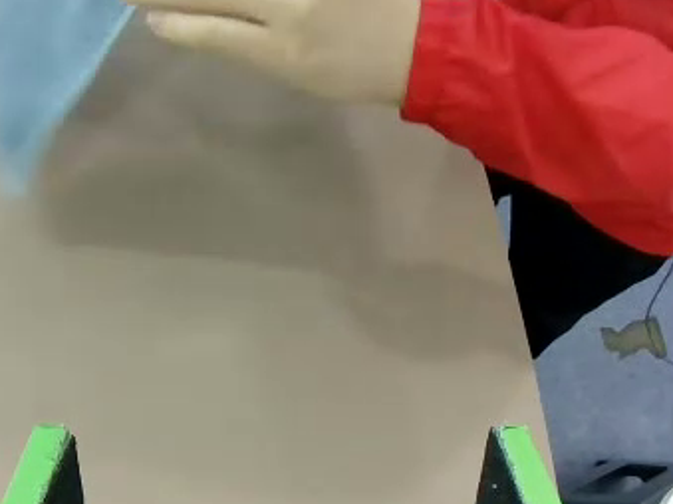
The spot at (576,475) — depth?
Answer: 1648 mm
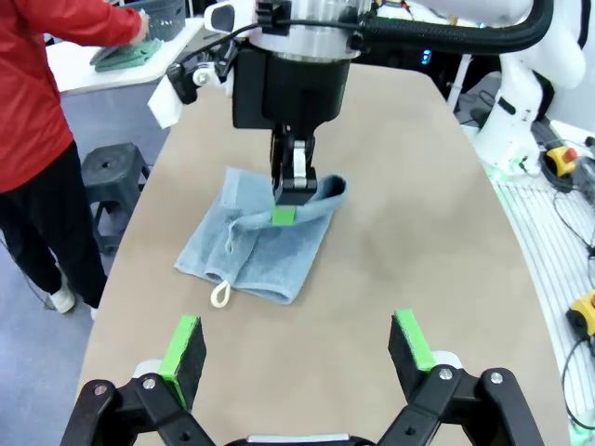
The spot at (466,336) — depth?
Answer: 362 mm
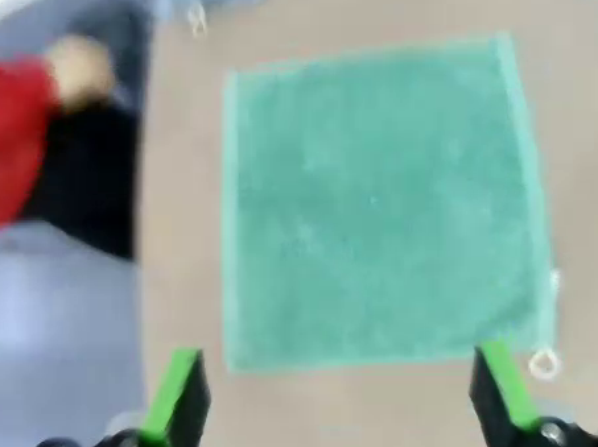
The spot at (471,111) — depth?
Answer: 476 mm
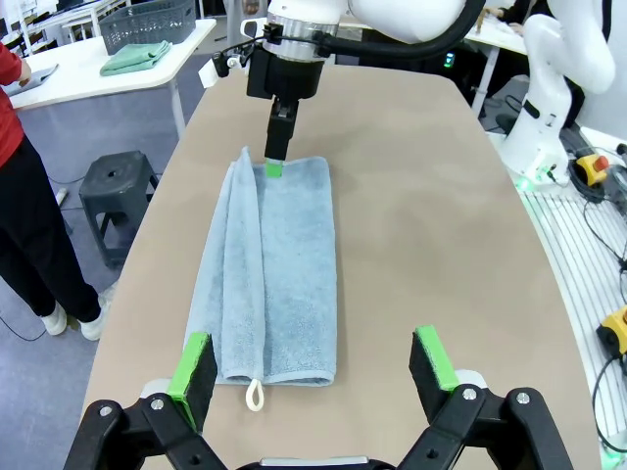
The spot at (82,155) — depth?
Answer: 2019 mm
